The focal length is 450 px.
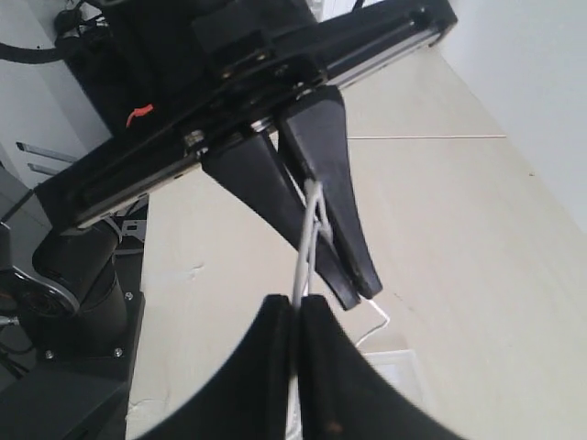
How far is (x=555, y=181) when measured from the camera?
2.635 ft

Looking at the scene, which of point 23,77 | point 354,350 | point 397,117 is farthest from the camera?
point 23,77

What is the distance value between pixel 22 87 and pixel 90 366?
3.201ft

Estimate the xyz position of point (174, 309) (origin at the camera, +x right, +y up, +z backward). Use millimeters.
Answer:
(-150, -138, -581)

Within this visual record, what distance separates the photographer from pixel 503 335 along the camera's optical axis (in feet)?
1.957

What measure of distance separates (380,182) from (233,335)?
1.237ft

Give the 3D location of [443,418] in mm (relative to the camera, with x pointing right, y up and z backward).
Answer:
(171, -244, -514)

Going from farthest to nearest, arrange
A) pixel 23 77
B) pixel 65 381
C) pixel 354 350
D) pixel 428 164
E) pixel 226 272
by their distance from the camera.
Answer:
pixel 23 77 → pixel 428 164 → pixel 226 272 → pixel 65 381 → pixel 354 350

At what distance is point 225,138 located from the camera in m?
0.165

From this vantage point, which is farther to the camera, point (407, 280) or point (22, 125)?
point (22, 125)

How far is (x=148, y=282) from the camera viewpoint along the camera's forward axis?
60.5 centimetres

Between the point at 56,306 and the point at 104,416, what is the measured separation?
0.541 ft

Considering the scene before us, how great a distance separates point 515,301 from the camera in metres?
0.637

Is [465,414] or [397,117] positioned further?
[397,117]

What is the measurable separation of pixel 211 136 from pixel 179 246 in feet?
1.687

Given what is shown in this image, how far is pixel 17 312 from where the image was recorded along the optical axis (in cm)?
43.3

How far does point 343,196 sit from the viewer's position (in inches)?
6.75

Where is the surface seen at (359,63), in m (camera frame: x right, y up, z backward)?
(0.024, 0.050, -0.163)

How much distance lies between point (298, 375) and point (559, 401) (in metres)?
0.574

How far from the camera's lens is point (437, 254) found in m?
0.685

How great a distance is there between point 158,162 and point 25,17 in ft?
4.017

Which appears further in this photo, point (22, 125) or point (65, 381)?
point (22, 125)

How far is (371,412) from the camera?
0.067 m
